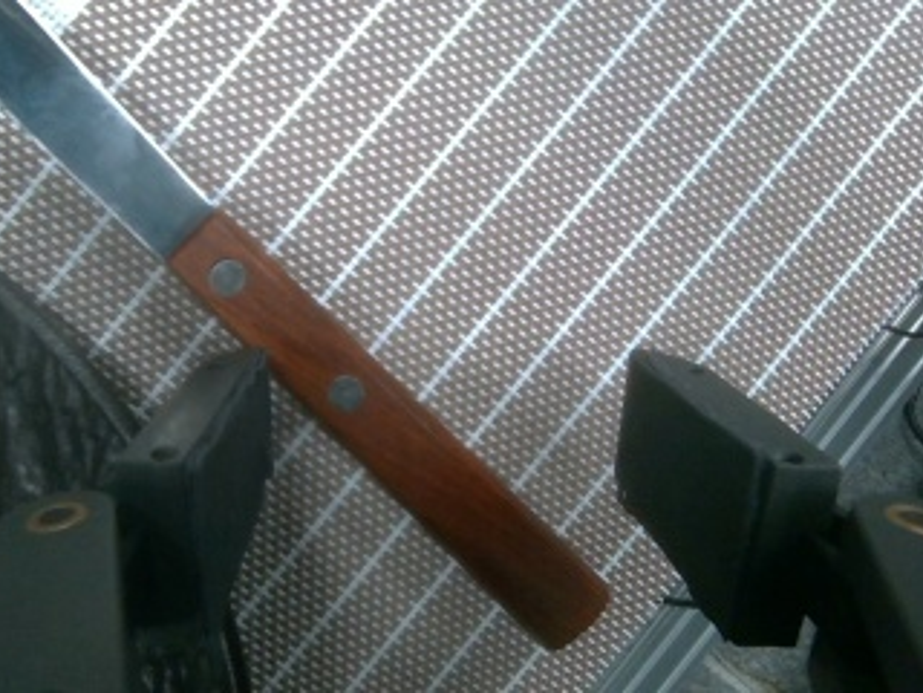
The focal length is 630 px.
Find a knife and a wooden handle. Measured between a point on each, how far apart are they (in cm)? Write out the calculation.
Knife: pixel (445, 486), depth ≈ 11.2 cm
Wooden handle: pixel (506, 544), depth ≈ 11.3 cm
Offset across the image ≈ 1.6 cm
Depth offset = 11.3 - 11.2 = 0.1 cm
Straight-line distance = √(offset across the image² + depth offset²) = √(1.6² + 0.1²) = 1.6 cm
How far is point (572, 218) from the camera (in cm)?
11.8
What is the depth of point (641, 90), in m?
0.118
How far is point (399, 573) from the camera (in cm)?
12.0
